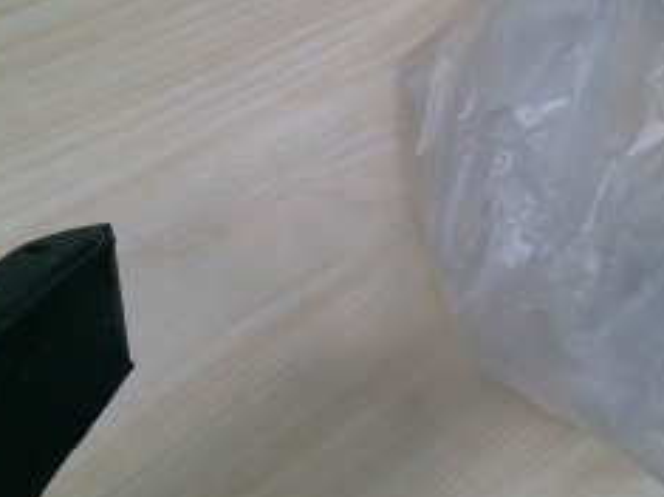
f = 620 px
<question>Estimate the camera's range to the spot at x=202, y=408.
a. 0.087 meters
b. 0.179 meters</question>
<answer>b. 0.179 meters</answer>
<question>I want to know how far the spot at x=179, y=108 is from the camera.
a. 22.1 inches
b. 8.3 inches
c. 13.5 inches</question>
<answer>b. 8.3 inches</answer>
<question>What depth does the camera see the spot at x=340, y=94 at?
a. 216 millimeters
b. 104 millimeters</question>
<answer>a. 216 millimeters</answer>
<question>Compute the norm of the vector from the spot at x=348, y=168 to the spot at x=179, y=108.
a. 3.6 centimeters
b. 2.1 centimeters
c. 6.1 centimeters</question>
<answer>c. 6.1 centimeters</answer>
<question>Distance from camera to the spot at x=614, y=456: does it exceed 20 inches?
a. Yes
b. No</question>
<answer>b. No</answer>
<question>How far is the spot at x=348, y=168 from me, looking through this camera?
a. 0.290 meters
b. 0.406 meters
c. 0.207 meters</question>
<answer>c. 0.207 meters</answer>
